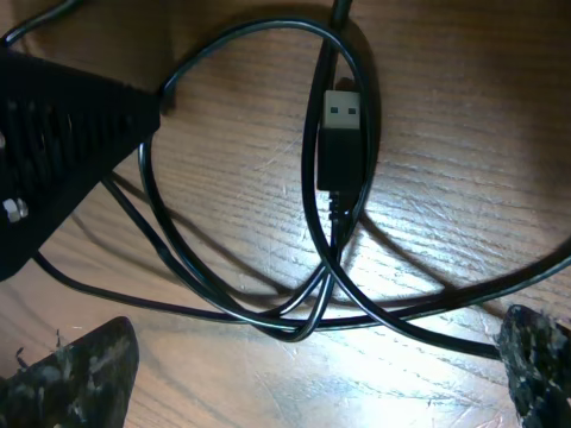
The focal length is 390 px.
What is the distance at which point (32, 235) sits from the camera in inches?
4.48

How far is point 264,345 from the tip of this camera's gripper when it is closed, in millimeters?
93

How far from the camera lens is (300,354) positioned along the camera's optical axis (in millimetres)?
175

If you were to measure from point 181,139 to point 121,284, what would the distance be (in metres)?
0.096

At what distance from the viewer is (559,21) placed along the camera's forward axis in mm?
100

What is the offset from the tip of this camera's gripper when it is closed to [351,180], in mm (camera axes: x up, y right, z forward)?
(46, 17, 34)

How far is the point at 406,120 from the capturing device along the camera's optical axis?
12.5cm

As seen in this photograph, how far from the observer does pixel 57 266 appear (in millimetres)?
234

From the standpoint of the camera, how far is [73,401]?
0.079 metres

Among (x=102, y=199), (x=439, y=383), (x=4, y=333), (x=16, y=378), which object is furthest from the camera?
(x=4, y=333)

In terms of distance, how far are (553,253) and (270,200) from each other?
0.101 metres

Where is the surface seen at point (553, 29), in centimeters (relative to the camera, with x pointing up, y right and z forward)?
(5.1, 7.4, 10.1)

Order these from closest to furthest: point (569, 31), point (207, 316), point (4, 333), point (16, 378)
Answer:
point (16, 378), point (569, 31), point (207, 316), point (4, 333)

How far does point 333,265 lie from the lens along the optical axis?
0.138 meters

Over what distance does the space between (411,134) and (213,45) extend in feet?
0.260

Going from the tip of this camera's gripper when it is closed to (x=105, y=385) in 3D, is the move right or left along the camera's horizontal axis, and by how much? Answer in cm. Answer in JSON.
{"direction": "left", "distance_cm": 4.6}

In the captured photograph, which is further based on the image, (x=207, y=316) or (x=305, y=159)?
(x=207, y=316)

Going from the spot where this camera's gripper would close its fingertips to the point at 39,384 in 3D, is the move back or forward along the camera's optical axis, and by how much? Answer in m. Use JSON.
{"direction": "back", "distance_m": 0.026}

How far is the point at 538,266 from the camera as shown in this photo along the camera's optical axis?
120 mm

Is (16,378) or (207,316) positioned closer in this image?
(16,378)

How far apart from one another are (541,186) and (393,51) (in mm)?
62

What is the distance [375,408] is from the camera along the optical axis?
166mm

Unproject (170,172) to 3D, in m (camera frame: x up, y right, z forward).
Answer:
(0.018, -0.051, 0.174)

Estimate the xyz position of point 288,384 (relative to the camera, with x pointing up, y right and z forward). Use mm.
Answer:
(-81, 2, 184)

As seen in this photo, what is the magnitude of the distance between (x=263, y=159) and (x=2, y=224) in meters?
0.084

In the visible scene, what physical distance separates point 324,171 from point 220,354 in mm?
119

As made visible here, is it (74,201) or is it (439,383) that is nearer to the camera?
(74,201)
